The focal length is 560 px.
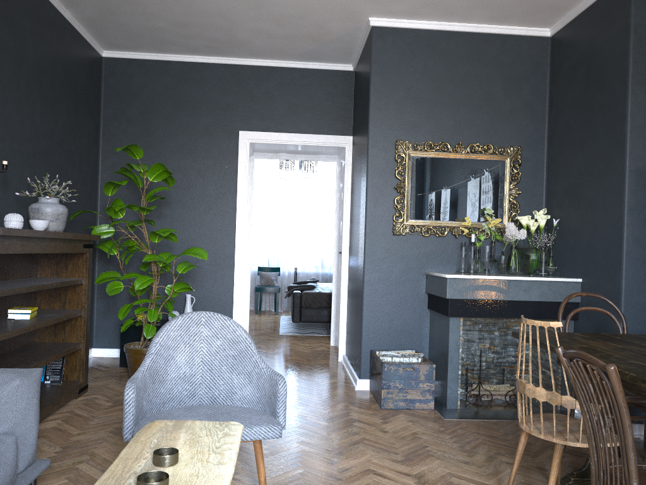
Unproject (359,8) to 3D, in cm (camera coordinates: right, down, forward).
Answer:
(28, -189, 435)

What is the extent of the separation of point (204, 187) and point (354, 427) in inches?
119

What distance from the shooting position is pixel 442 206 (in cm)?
457

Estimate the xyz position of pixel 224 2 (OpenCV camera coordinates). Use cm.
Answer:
(-76, -192, 433)

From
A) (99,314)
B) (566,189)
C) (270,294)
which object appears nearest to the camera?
(566,189)

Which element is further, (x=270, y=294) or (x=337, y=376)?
(x=270, y=294)

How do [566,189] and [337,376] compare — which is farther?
[337,376]

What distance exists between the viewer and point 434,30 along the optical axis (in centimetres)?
458

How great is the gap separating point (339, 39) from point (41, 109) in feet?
8.32

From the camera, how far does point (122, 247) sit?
4562mm

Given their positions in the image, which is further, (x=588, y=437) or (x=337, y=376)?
(x=337, y=376)

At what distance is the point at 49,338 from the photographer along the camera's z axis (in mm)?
4126

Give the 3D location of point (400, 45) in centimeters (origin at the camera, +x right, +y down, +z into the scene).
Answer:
(63, -167, 456)

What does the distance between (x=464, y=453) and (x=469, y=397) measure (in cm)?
121

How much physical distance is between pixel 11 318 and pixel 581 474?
337cm

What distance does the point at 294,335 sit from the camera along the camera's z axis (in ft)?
24.1

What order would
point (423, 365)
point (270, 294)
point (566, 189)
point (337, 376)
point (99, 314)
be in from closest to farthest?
point (423, 365), point (566, 189), point (337, 376), point (99, 314), point (270, 294)

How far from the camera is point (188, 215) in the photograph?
5571 mm

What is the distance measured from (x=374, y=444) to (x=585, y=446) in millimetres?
1293

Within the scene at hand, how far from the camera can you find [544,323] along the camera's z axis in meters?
2.31

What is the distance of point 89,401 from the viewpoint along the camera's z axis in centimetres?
391

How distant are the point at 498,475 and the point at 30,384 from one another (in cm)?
222

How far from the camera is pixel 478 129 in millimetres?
4608
